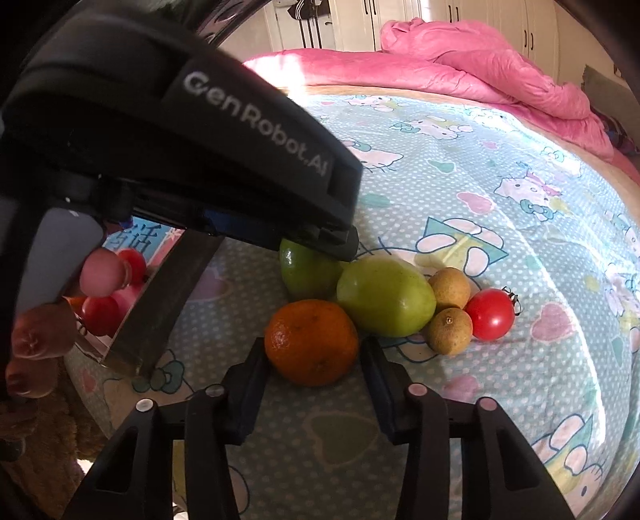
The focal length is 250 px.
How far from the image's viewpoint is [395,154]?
0.223 m

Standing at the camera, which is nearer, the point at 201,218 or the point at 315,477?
the point at 315,477

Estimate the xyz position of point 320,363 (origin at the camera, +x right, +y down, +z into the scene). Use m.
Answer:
(0.001, 0.033, 0.094)

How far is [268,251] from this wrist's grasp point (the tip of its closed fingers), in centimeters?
7.3

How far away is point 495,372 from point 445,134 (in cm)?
30.2

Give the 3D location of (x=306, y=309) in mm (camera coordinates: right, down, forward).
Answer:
(-5, 12, 104)

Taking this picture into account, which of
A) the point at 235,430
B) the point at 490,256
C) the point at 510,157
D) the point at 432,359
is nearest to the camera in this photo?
the point at 235,430

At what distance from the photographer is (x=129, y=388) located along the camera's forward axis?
0.113 m

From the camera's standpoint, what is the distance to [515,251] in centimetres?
13.1

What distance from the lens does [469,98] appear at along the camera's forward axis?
42.9 centimetres

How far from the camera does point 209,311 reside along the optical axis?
139mm

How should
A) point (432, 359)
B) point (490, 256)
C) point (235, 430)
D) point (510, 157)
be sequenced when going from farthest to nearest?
point (510, 157), point (490, 256), point (432, 359), point (235, 430)

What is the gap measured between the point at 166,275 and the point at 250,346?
66mm

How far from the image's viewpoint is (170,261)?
0.127 meters

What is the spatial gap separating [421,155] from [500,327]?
19.8 cm

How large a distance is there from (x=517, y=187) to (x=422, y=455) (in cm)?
25.6

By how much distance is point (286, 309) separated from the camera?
107 mm

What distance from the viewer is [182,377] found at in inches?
4.50

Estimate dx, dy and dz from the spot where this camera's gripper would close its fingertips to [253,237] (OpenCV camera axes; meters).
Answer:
(-0.037, -0.060, 0.004)

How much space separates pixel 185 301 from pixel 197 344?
0.116 ft

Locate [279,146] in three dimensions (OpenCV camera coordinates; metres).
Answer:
(-0.007, -0.023, 0.038)

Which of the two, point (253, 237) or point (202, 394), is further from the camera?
point (253, 237)

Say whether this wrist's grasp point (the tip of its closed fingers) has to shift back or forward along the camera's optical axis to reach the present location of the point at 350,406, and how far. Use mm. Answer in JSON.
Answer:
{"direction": "back", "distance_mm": 32}

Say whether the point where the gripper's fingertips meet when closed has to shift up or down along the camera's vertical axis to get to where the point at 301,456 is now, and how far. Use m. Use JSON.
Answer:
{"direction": "down", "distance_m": 0.039}

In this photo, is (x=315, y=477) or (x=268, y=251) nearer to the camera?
(x=315, y=477)

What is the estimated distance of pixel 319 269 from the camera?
0.389 feet

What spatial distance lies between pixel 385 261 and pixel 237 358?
0.293ft
